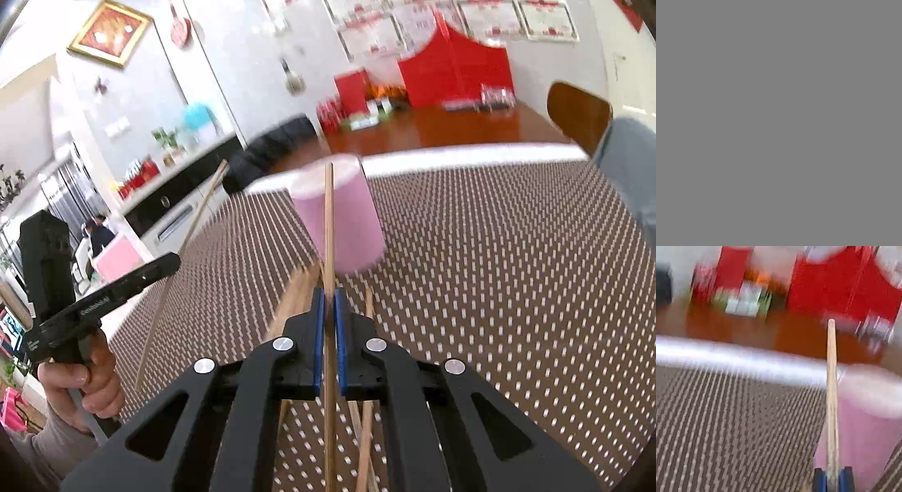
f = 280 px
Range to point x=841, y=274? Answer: 927 mm
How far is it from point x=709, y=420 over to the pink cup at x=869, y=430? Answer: 206 mm
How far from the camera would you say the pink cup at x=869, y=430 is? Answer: 238 mm
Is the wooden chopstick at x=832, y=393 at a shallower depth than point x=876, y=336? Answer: yes
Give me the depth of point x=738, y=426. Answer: 354 mm
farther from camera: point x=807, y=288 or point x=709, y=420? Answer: point x=807, y=288
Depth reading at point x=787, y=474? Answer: 295 mm
